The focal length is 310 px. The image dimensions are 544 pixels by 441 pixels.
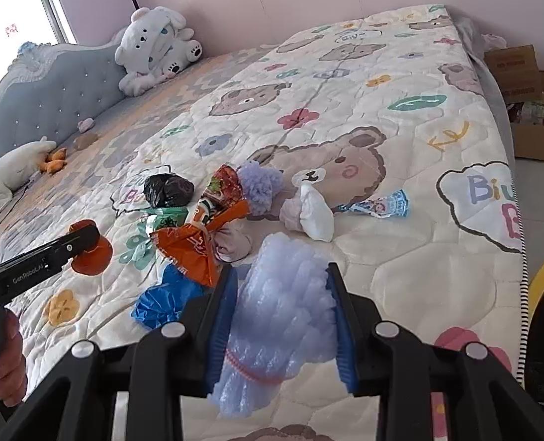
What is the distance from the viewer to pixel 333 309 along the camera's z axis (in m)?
0.099

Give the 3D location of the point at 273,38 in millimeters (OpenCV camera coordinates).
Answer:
(5, -1136, 1677)

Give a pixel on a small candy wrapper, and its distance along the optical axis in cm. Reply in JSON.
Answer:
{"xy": [379, 205], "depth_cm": 30.9}

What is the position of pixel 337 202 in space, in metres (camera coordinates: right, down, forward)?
(0.075, -0.020, 0.344)

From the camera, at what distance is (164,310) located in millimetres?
268

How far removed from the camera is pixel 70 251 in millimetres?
212

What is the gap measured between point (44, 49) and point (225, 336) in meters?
2.368

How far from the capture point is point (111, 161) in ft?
2.914

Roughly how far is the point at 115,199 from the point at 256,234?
0.376 metres

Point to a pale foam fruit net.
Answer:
[274, 319]

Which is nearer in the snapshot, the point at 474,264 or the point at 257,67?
the point at 474,264

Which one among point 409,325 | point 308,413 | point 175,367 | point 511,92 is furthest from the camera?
point 511,92

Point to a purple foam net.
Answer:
(262, 183)

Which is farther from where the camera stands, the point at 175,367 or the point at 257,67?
the point at 257,67

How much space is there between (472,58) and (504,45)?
0.610 metres

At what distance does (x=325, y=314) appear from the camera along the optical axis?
3.85 inches

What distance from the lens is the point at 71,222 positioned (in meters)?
0.545

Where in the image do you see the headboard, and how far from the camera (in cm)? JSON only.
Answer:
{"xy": [45, 96], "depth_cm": 148.2}

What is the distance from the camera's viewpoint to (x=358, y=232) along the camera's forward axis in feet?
0.970

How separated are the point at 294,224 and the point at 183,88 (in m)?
1.413

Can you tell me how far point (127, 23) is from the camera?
1.935m

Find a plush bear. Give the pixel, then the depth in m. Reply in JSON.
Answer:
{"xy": [155, 46], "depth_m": 1.774}
